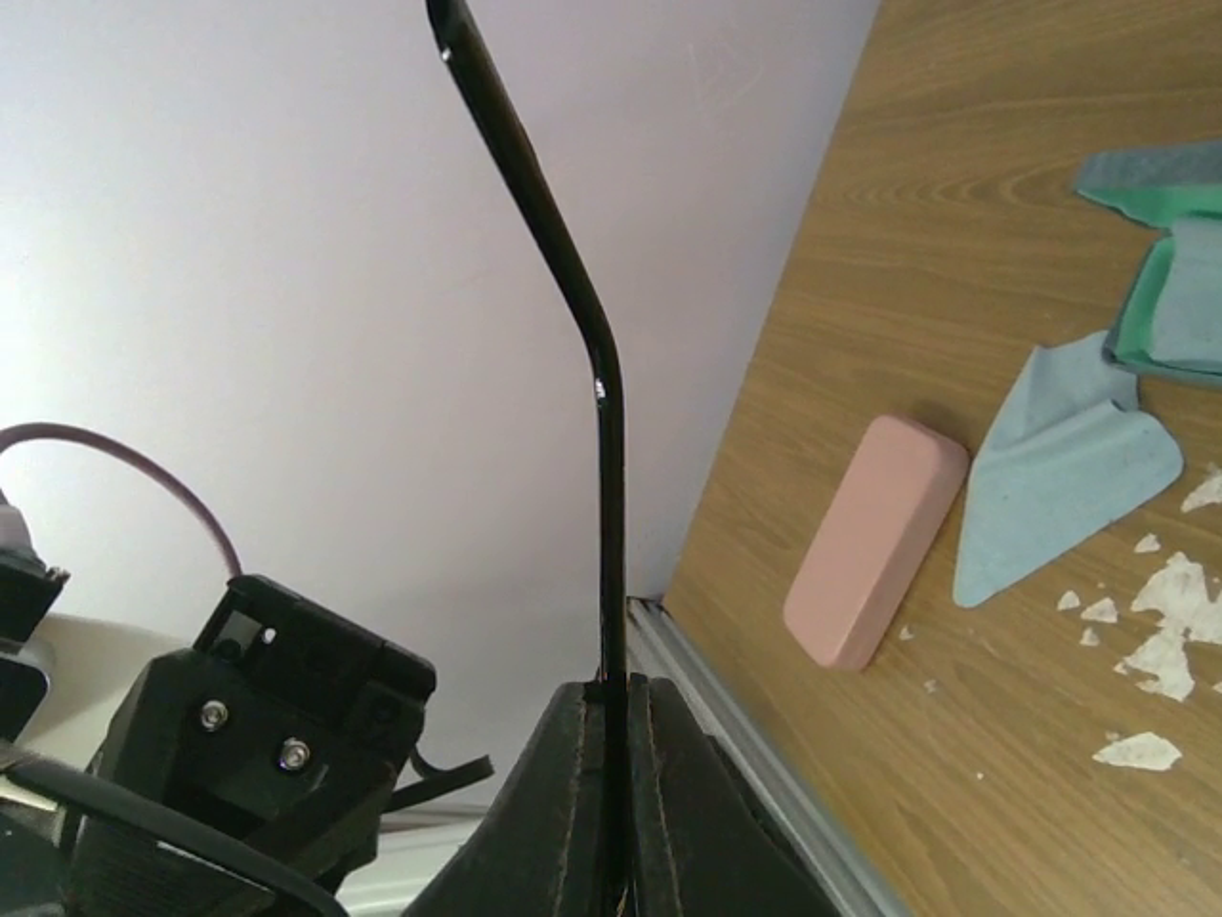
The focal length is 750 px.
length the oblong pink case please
The physical length of the oblong pink case comes to roughly 6.4 inches.
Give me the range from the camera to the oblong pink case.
Relative to the camera, the oblong pink case sits at a depth of 17.8 inches.
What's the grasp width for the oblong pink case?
The oblong pink case is approximately 2.7 inches in width.
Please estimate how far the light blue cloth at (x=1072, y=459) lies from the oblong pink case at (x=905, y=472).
Taking depth into account, the light blue cloth at (x=1072, y=459) and the oblong pink case at (x=905, y=472) are 3.6 inches apart.
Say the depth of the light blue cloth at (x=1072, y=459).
The depth at the light blue cloth at (x=1072, y=459) is 15.0 inches.
